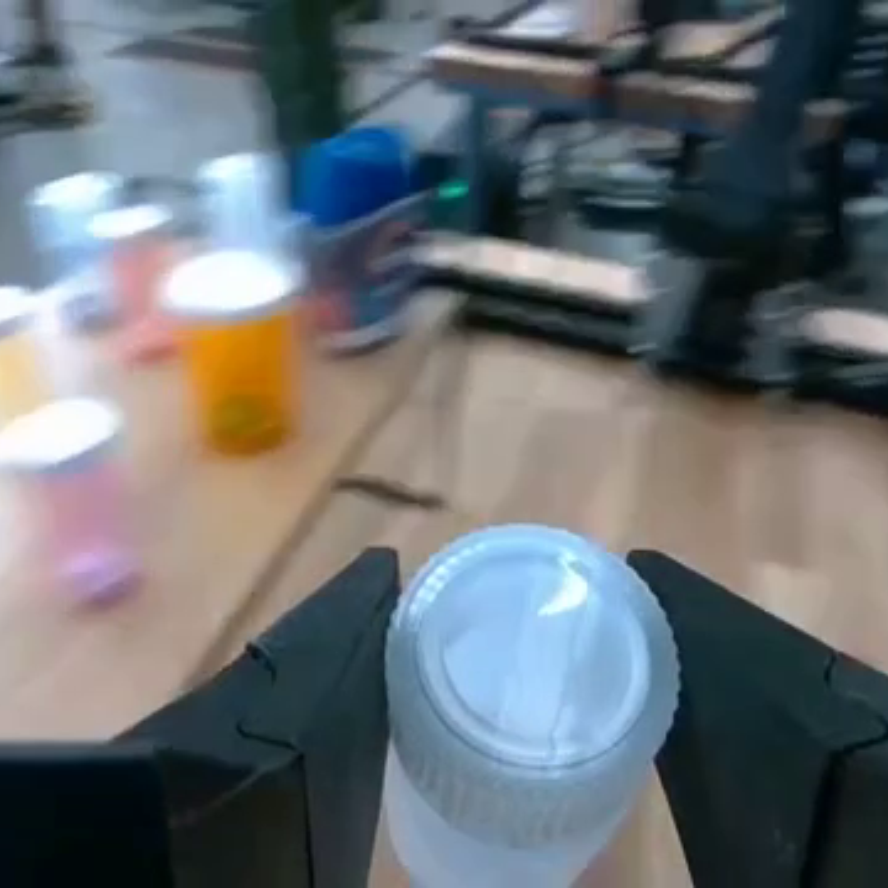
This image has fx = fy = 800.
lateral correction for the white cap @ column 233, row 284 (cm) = 9.0 left
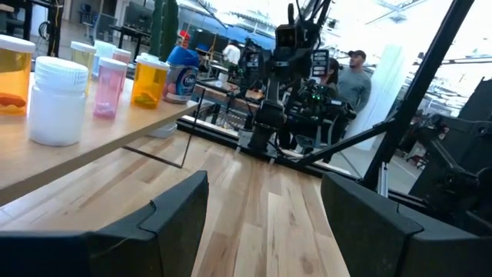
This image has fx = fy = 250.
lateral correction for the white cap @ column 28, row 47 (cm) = 19.4 left
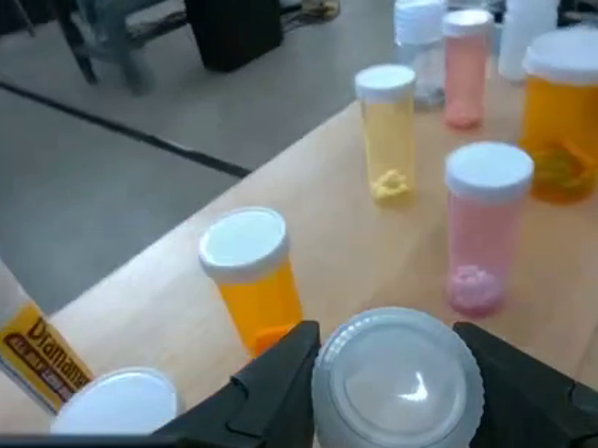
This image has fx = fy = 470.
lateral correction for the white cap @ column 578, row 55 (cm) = 8.4 right
